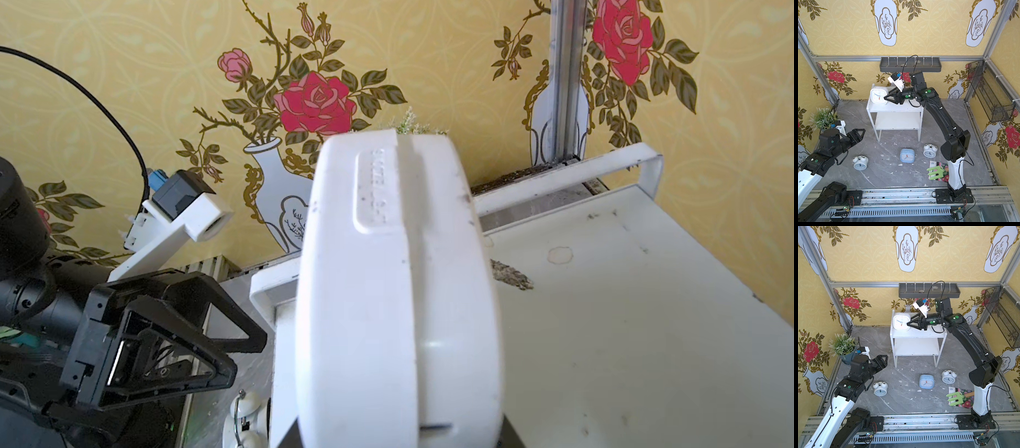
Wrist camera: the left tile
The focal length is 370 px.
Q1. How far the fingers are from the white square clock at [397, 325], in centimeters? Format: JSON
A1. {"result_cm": 4.3}

